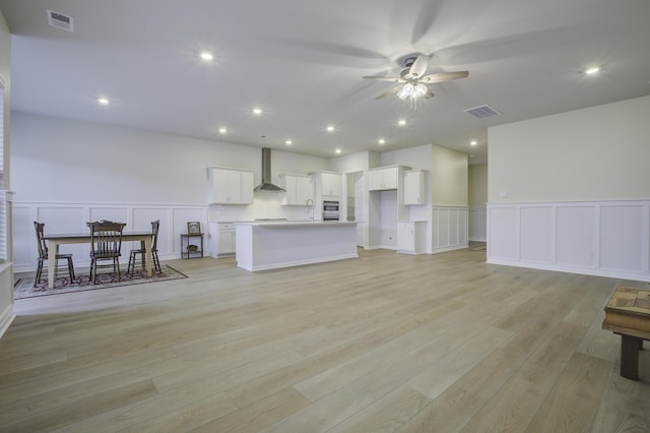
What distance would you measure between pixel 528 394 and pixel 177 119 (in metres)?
6.50

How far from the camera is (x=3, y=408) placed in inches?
60.0

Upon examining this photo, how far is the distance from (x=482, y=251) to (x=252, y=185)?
6.50 meters

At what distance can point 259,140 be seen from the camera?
7.40 meters

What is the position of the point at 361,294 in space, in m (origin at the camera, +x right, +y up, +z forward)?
(0.46, -1.00, 3.66)

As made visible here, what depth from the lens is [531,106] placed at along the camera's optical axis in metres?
4.88

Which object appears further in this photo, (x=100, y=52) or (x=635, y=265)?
(x=635, y=265)

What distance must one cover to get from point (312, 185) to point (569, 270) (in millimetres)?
6406

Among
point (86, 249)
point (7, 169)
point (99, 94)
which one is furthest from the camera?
point (86, 249)

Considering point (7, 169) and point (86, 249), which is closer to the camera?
point (7, 169)

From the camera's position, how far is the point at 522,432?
4.45 ft

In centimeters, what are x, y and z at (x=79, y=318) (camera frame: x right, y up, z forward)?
(-245, -102, 284)

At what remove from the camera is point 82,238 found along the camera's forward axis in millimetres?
4203

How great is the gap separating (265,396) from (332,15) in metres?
3.18

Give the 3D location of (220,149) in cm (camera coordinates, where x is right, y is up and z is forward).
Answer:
(-275, 176, 752)

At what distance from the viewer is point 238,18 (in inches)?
109

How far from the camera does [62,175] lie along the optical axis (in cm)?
565

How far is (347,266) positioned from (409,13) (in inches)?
162

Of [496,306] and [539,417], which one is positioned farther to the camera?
[496,306]

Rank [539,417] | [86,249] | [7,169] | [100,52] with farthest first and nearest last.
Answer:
[86,249] → [100,52] → [7,169] → [539,417]

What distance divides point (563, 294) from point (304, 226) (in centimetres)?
412

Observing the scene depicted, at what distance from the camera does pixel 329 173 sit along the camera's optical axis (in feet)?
29.2

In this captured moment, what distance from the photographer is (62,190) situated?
222 inches
